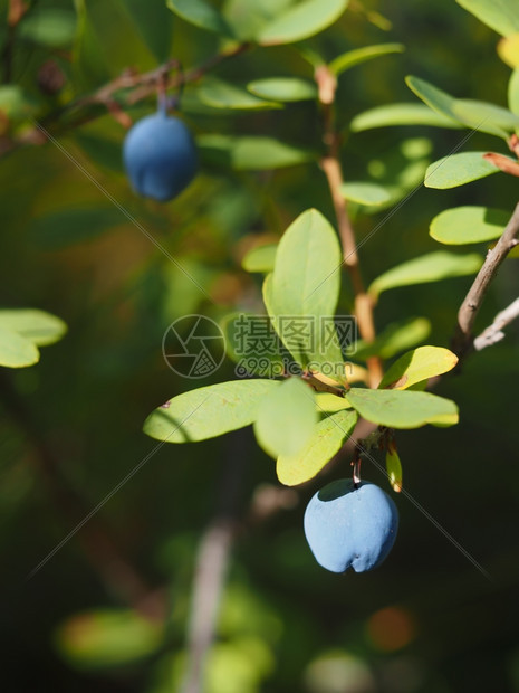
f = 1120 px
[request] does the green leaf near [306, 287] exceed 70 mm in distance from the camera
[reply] Yes
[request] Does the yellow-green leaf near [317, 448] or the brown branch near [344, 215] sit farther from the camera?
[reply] brown branch
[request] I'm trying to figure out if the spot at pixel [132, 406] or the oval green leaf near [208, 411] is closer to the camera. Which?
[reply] oval green leaf near [208, 411]
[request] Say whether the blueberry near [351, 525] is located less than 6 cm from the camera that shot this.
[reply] No
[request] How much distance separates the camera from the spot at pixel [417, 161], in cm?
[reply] 14
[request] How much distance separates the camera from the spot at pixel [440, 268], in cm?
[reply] 13
